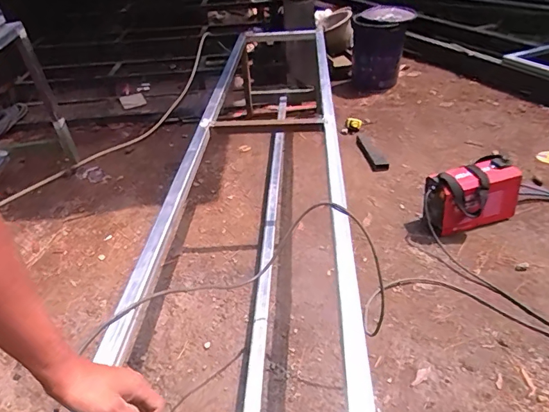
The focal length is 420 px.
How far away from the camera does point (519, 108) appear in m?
2.009

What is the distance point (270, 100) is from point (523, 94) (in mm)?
1348

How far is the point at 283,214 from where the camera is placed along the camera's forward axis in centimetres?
149.2

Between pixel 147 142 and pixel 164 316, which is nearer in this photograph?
pixel 164 316

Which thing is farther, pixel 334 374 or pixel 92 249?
pixel 92 249

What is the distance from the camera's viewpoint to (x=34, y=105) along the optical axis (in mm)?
2398

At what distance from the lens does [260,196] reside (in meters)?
1.633

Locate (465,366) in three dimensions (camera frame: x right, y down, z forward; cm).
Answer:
(43.4, 36.6, 96.6)

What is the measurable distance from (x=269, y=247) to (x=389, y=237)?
0.399 m

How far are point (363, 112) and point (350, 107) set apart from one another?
0.095 meters

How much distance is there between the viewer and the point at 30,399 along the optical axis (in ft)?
3.315

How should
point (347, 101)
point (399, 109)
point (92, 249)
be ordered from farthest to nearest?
1. point (347, 101)
2. point (399, 109)
3. point (92, 249)

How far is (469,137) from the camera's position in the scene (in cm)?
186.0

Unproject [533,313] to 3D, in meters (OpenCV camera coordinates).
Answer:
(0.649, 0.270, 1.068)

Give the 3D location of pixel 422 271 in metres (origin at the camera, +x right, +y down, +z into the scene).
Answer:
(0.429, 0.189, 1.229)

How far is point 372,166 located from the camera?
5.689 feet

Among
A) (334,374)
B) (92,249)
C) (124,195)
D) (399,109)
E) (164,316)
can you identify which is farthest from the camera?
(399,109)

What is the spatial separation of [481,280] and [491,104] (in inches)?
50.73

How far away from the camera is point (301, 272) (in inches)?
49.25

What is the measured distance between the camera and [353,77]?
259.5cm

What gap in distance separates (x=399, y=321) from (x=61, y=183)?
4.905 ft

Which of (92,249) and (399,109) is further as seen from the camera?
(399,109)

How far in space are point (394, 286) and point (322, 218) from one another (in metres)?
0.362
